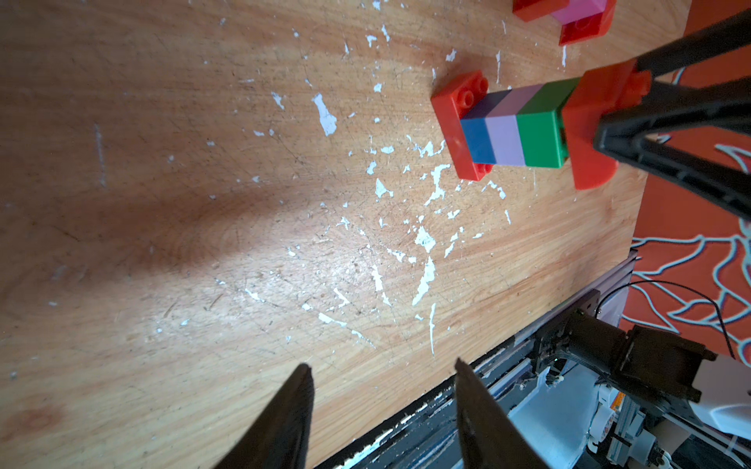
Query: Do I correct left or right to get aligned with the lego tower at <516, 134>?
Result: It's right for the lego tower at <516, 134>.
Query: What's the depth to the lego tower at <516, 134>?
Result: The lego tower at <516, 134> sits about 149 mm away.
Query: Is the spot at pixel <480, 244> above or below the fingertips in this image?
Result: In the image, the spot at pixel <480, 244> is above the fingertips.
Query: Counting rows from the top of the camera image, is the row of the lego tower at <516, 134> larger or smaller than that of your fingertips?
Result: The row number is smaller for the lego tower at <516, 134>.
